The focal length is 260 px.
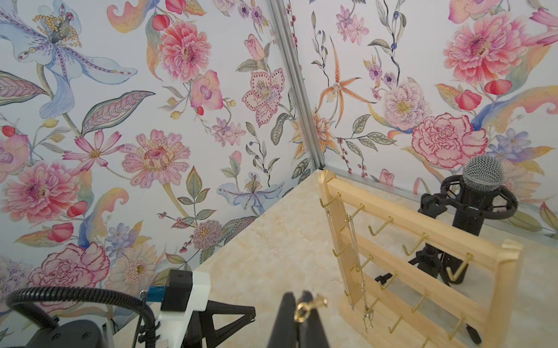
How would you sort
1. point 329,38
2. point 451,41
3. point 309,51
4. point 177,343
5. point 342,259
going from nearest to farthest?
point 177,343 < point 342,259 < point 451,41 < point 329,38 < point 309,51

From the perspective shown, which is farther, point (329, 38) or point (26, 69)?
point (329, 38)

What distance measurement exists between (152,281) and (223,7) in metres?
0.702

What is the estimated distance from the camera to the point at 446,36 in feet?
1.483

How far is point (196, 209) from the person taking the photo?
75.4cm

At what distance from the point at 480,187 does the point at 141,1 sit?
2.378 ft

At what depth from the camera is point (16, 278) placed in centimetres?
56.7

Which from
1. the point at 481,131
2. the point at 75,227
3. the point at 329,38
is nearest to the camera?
the point at 481,131

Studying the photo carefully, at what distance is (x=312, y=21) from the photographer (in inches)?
27.34

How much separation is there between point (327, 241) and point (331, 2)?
1.827 feet

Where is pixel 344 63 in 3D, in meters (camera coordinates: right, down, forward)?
(0.176, -0.276, 0.671)

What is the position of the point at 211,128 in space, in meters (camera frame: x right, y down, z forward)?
(-0.183, -0.120, 0.726)

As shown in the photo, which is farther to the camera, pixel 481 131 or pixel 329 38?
pixel 329 38

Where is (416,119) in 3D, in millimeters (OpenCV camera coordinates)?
(322, -120, 580)

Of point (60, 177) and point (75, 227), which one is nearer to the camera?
point (60, 177)

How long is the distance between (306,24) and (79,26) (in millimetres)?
522

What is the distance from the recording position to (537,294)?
405 mm

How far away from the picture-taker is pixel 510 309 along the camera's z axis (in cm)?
21.7

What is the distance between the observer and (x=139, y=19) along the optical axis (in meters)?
0.576

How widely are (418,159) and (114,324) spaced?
839mm

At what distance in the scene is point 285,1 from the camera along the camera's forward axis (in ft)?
2.421

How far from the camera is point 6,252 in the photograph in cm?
54.8

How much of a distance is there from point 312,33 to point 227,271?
2.116 feet
